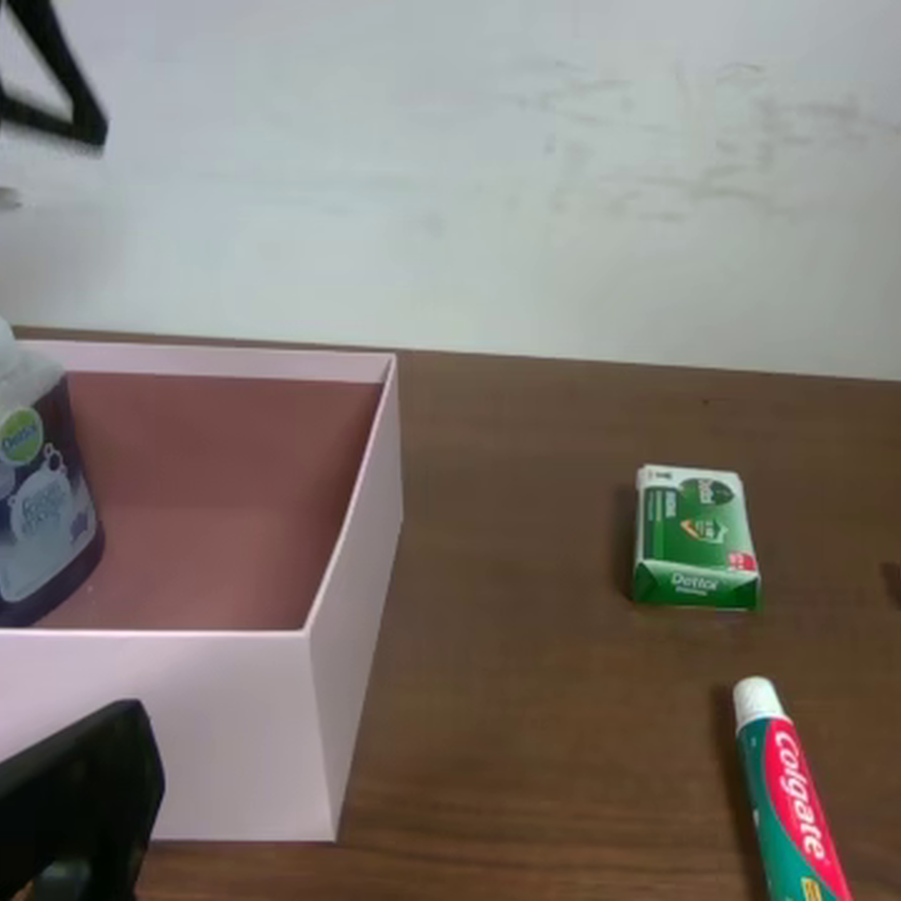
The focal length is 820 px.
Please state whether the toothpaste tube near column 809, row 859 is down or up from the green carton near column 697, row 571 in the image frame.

down

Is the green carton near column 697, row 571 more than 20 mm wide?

yes

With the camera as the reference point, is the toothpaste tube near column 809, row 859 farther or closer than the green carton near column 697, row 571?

closer

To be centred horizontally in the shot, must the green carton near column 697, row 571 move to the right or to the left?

left

